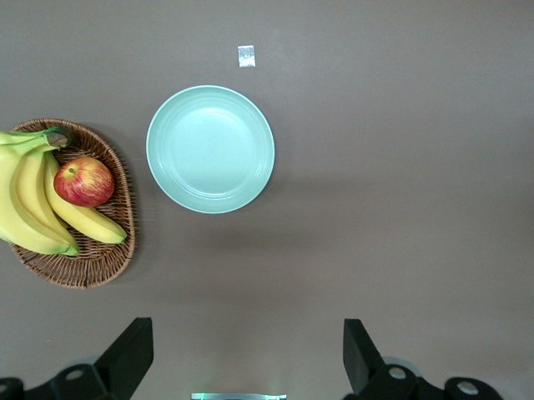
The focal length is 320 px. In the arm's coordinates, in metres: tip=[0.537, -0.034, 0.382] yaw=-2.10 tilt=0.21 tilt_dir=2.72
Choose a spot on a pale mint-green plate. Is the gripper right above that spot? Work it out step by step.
Pale mint-green plate: pixel (210, 142)
Spot straight below the gripper: (257, 174)
Offset right in the image ≈ -0.074 m
Offset up in the image ≈ 0.051 m
Image right, in the arm's axes = (cos(yaw), sin(yaw)) = (cos(-2.10), sin(-2.10)) = (-0.505, -0.863)
Image up, in the arm's axes = (-sin(yaw), cos(yaw)) = (0.863, -0.505)
Move = offset right * image right + offset up * image up = -0.074 * (-0.505, -0.863) + 0.051 * (0.863, -0.505) = (0.081, 0.038) m
Goal = tip + move = (0.537, -0.034) + (0.081, 0.038) = (0.618, 0.004) m
Length of the move = sqrt(0.081^2 + 0.038^2) = 0.089 m
Lined up (within 0.02 m)? 0.089 >= 0.02, so no
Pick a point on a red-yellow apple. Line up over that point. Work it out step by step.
Red-yellow apple: pixel (84, 182)
Spot straight below the gripper: (257, 174)
Offset right in the image ≈ -0.246 m
Offset up in the image ≈ 0.006 m (measured in the arm's xy plane; from this camera angle, the point appears below the landing spot)
Image right, in the arm's axes = (cos(yaw), sin(yaw)) = (cos(-2.10), sin(-2.10)) = (-0.505, -0.863)
Image up, in the arm's axes = (-sin(yaw), cos(yaw)) = (0.863, -0.505)
Move = offset right * image right + offset up * image up = -0.246 * (-0.505, -0.863) + 0.006 * (0.863, -0.505) = (0.129, 0.209) m
Goal = tip + move = (0.537, -0.034) + (0.129, 0.209) = (0.666, 0.175) m
Length of the move = sqrt(0.129^2 + 0.209^2) = 0.246 m
Already lined up (within 0.02 m)? 0.246 >= 0.02, so no
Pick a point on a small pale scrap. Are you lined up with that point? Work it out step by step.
Small pale scrap: pixel (247, 60)
Spot straight below the gripper: (257, 174)
Offset right in the image ≈ -0.010 m
Offset up in the image ≈ 0.171 m
Image right, in the arm's axes = (cos(yaw), sin(yaw)) = (cos(-2.10), sin(-2.10)) = (-0.505, -0.863)
Image up, in the arm's axes = (-sin(yaw), cos(yaw)) = (0.863, -0.505)
Move = offset right * image right + offset up * image up = -0.010 * (-0.505, -0.863) + 0.171 * (0.863, -0.505) = (0.153, -0.078) m
Goal = tip + move = (0.537, -0.034) + (0.153, -0.078) = (0.690, -0.112) m
Length of the move = sqrt(0.153^2 + (-0.078)^2) = 0.172 m
Lined up (within 0.02 m)? 0.172 >= 0.02, so no
